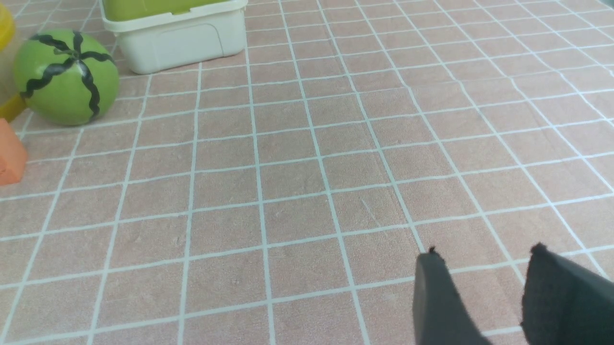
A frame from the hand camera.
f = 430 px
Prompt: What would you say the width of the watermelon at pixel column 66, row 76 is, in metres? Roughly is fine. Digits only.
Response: 0.08

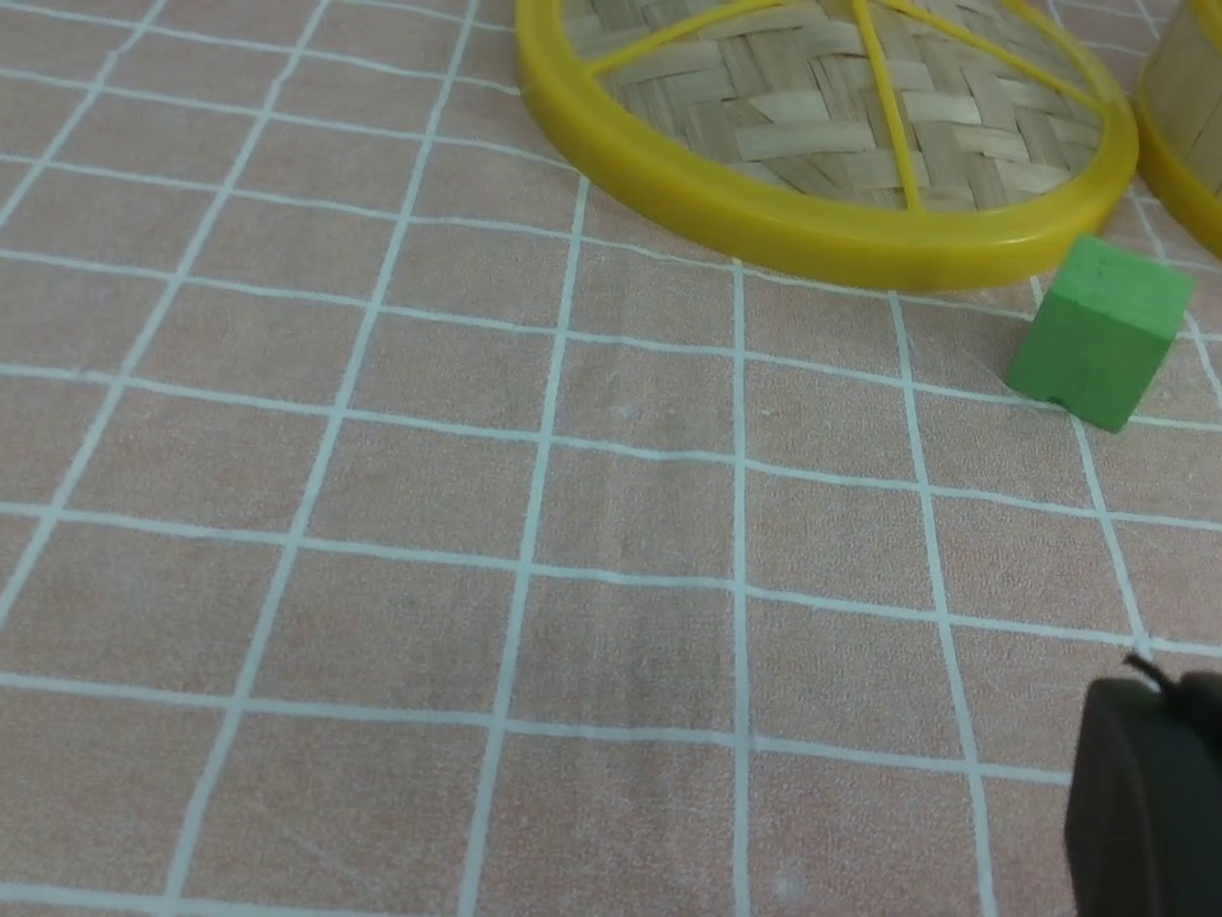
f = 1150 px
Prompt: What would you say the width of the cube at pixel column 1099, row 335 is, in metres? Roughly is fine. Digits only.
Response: 0.04

